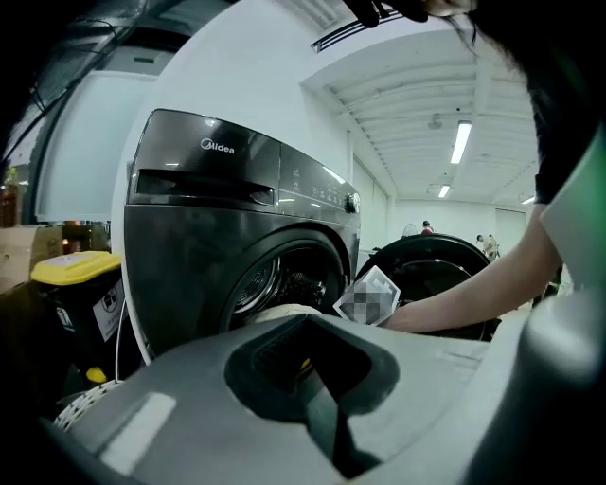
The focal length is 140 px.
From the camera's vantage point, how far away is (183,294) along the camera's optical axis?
142 mm

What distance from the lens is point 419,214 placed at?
14.469 ft

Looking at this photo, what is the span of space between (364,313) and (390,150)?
11.823ft

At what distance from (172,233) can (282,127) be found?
138.0 centimetres

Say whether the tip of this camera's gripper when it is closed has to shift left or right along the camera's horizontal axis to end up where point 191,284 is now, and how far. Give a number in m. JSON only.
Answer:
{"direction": "left", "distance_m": 0.150}

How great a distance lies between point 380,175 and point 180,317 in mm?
4491

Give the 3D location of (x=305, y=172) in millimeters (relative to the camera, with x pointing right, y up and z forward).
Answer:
(2, 142, 261)

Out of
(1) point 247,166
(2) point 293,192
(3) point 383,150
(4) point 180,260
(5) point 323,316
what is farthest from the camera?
(3) point 383,150

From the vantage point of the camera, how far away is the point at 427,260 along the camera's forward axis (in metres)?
0.294

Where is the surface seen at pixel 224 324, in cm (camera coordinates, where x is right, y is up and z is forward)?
(-12.4, -12.3, 18.9)

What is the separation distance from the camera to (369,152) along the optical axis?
2547 millimetres

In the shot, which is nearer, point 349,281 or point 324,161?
point 349,281

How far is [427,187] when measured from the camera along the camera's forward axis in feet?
12.069

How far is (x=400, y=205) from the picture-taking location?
482.7cm

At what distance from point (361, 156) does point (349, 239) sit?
9.762 ft

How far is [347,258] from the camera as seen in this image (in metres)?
0.445

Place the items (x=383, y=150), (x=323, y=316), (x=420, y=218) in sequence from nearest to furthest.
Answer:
(x=323, y=316)
(x=383, y=150)
(x=420, y=218)

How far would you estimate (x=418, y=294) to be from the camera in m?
0.319

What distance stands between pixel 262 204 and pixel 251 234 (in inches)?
1.93

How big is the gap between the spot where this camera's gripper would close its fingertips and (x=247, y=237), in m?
0.139

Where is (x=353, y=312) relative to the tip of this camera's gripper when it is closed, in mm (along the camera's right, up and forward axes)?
(65, -46, 85)

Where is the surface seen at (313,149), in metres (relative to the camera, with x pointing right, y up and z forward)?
(0.101, 1.043, 1.369)

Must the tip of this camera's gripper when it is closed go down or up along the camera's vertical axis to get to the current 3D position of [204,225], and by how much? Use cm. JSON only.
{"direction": "up", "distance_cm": 7.7}

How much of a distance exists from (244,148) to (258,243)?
14.5cm

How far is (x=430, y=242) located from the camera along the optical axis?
0.956 feet

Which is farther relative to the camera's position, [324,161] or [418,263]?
[324,161]

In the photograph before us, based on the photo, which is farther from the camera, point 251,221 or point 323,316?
point 251,221
